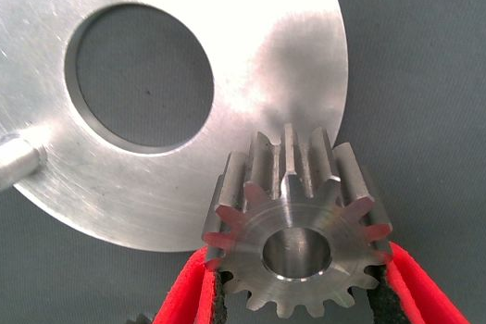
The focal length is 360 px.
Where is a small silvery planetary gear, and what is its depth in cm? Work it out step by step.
Location: (317, 249)
Opposite edges: (210, 268), (366, 187)
Apparent size = √((366 - 210)² + (268 - 187)²) = 176 px
Physical size ≈ 3.8 cm
Distance from the camera = focal length × physical size / apparent size = 360 × 3.8 / 176 = 7.8 cm
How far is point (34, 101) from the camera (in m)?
0.122
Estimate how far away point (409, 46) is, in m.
0.115
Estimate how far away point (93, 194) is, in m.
0.138
